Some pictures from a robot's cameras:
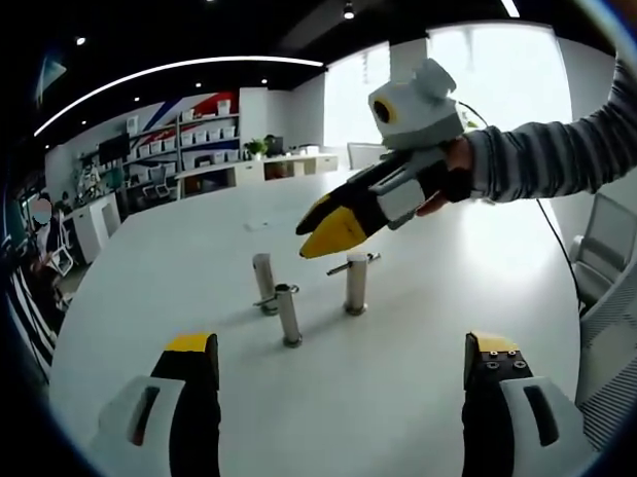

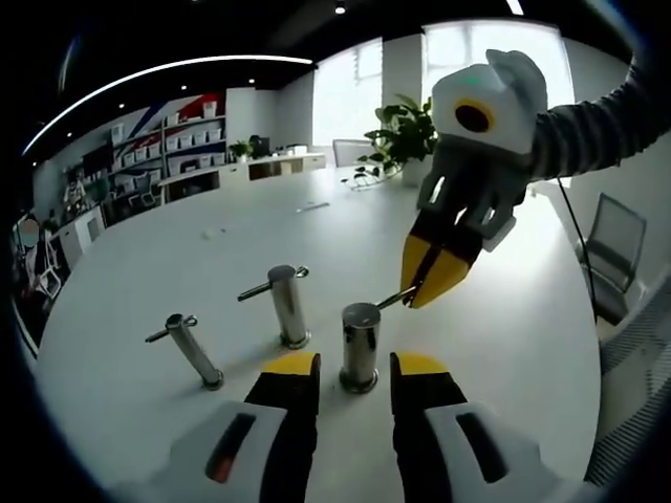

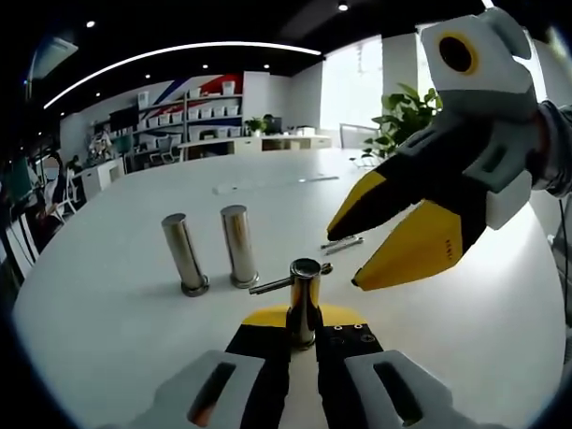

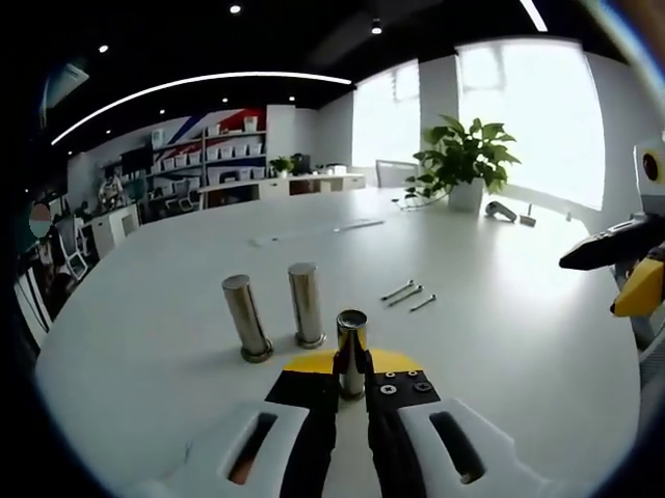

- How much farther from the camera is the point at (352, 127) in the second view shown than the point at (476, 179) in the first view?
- 3.061 m
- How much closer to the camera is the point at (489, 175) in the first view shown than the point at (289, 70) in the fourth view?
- 2.937 m
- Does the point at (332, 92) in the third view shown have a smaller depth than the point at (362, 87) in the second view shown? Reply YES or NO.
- NO
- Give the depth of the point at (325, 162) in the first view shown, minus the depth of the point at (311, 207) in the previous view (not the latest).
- 3.026 m
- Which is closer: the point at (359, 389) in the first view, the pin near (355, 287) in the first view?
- the point at (359, 389) in the first view
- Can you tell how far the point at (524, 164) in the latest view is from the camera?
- 1.649 m
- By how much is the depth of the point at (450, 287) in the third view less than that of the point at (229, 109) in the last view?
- 3.805 m
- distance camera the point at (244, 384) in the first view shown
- 0.144 m
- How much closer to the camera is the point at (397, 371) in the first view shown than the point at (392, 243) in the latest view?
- 0.235 m
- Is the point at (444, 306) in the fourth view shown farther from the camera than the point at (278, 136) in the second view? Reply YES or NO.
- NO
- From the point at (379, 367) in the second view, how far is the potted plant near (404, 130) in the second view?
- 0.764 m
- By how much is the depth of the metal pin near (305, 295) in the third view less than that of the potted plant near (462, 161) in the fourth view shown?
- 0.542 m
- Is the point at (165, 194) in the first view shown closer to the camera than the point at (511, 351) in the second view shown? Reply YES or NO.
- NO
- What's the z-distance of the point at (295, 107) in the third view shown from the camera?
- 4.970 m
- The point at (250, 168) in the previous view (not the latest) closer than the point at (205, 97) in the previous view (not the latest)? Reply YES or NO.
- YES
